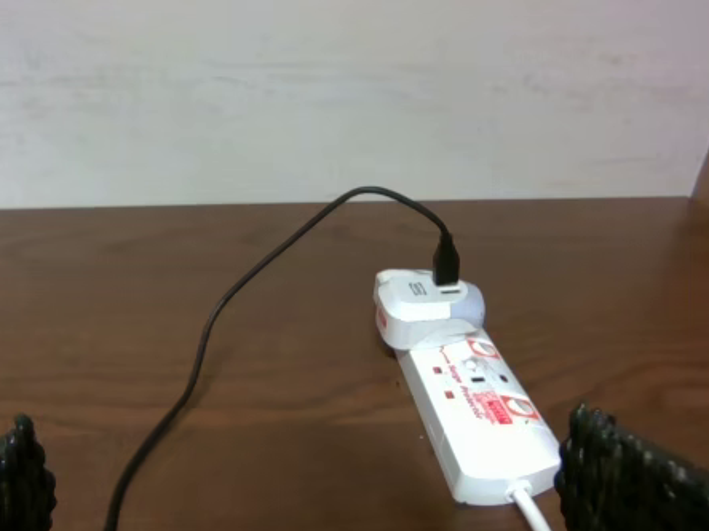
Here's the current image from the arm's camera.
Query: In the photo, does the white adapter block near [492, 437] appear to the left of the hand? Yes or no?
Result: no
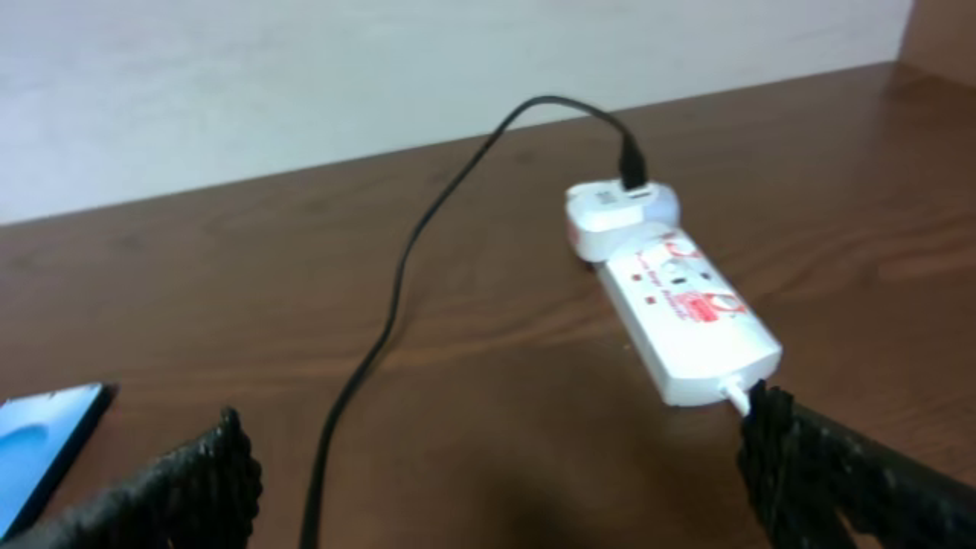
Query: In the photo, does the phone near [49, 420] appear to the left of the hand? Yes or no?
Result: yes
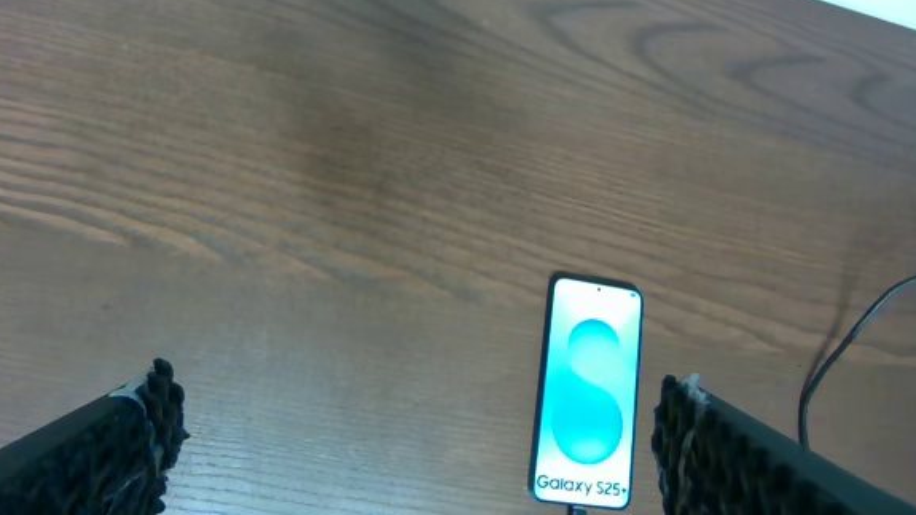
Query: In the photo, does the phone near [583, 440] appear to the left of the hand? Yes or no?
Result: no
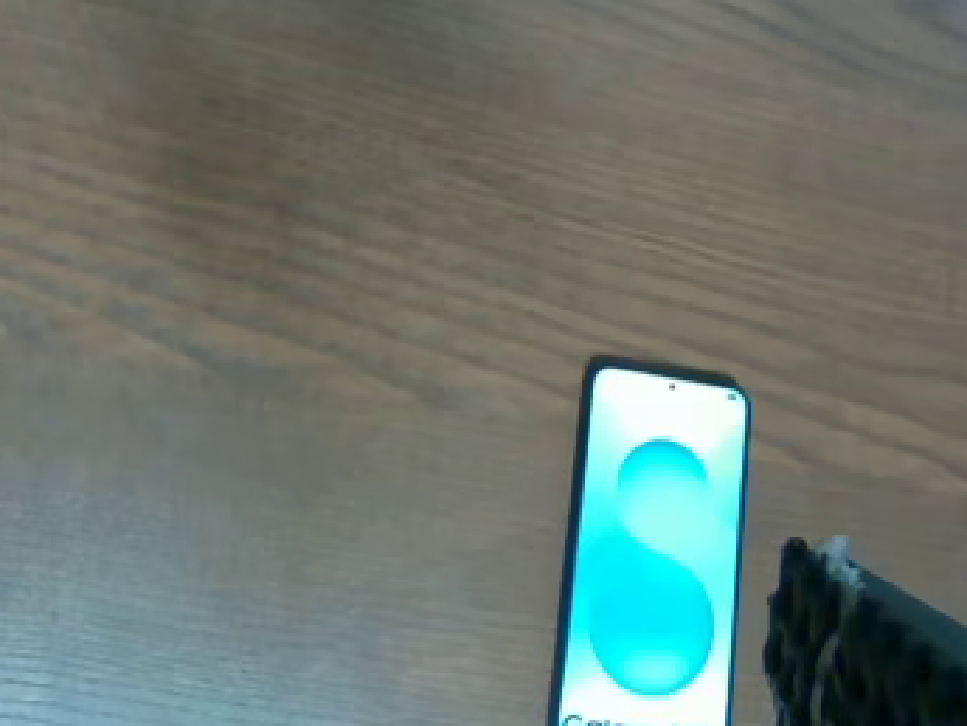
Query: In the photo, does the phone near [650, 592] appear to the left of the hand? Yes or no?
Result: no
